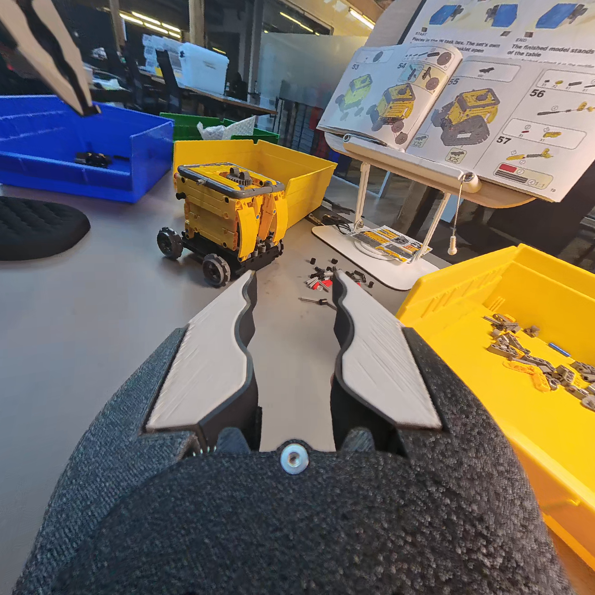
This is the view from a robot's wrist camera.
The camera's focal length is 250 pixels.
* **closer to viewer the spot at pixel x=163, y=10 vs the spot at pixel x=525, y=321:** the spot at pixel x=525, y=321
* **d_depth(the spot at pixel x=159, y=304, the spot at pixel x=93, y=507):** 21.1 cm
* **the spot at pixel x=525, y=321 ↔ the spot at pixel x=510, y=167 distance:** 21.7 cm
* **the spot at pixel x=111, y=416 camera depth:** 6.3 cm
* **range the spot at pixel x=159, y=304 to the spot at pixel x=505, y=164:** 41.5 cm
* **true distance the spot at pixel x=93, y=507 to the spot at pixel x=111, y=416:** 2.0 cm
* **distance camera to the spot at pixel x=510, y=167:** 28.5 cm
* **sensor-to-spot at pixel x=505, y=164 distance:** 28.7 cm
